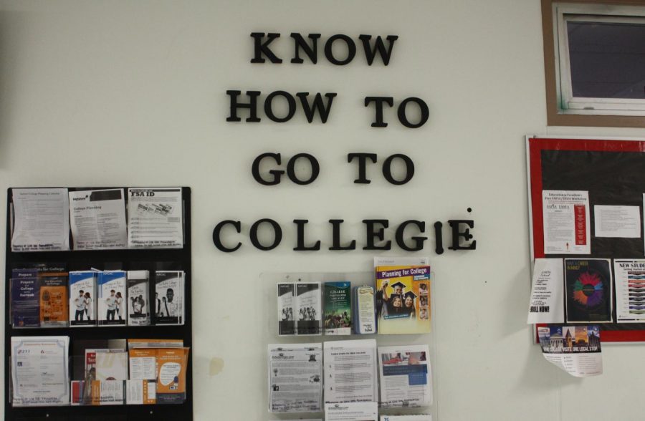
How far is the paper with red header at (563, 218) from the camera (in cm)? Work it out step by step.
Edges: (566, 190), (566, 254)
Physical size: about 26.9 cm
Size in pixels = 254 - 190 = 64 px
Focal length: about 550 px
Distance = focal length * physical size / size in pixels = 550 * 26.9 / 64 = 231.2 cm
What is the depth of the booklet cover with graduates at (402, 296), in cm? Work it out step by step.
Edges: (402, 258), (402, 334)
Physical size: about 30.6 cm
Size in pixels = 334 - 258 = 76 px
Distance = focal length * physical size / size in pixels = 550 * 30.6 / 76 = 221.4 cm
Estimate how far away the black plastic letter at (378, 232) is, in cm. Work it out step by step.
Edges: (376, 219), (376, 250)
Physical size: about 12.6 cm
Size in pixels = 250 - 219 = 31 px
Distance = focal length * physical size / size in pixels = 550 * 12.6 / 31 = 223.5 cm
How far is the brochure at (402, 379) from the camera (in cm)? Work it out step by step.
Edges: (405, 345), (405, 406)
Physical size: about 24.2 cm
Size in pixels = 406 - 345 = 61 px
Distance = focal length * physical size / size in pixels = 550 * 24.2 / 61 = 218.2 cm
